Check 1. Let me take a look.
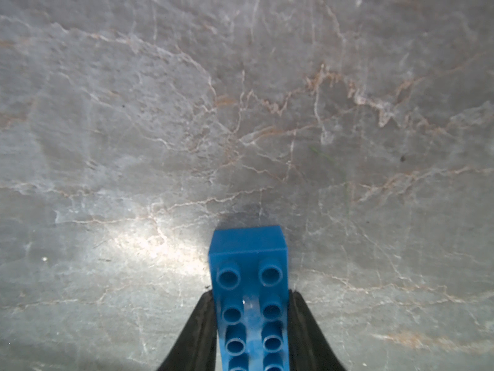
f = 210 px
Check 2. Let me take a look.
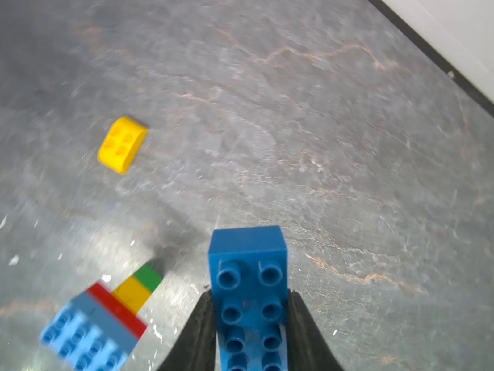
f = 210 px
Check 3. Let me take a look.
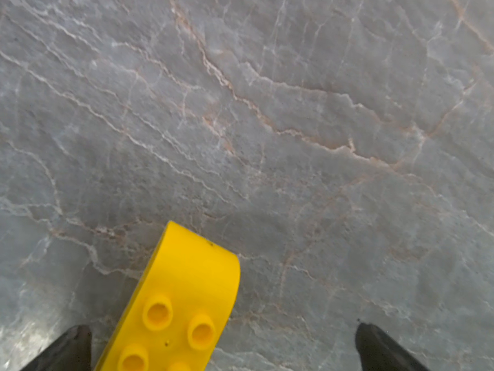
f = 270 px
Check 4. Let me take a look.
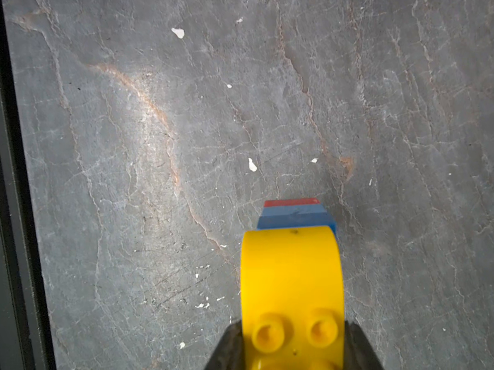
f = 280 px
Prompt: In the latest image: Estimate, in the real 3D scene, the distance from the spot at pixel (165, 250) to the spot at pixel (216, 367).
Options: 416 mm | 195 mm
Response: 195 mm

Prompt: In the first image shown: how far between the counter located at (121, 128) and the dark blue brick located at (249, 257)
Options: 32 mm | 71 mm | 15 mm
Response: 71 mm

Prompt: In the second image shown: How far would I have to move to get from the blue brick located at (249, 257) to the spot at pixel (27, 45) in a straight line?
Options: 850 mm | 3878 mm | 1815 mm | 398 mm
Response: 398 mm

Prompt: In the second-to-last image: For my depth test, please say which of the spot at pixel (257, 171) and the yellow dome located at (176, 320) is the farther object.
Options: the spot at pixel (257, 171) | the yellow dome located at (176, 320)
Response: the spot at pixel (257, 171)

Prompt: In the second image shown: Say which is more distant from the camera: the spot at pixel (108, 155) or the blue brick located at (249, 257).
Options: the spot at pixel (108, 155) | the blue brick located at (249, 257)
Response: the spot at pixel (108, 155)

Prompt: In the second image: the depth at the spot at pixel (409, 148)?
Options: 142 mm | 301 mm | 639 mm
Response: 301 mm

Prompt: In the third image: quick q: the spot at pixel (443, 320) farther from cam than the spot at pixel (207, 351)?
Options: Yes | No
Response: Yes

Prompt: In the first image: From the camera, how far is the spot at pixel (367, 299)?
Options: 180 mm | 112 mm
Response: 112 mm

